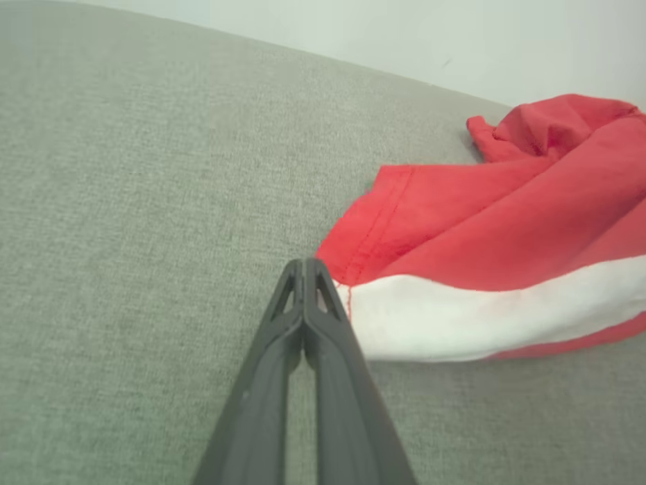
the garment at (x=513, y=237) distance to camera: 17.1 cm
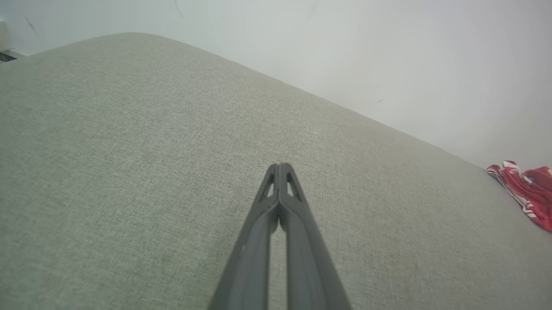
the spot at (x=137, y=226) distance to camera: 14.6 cm
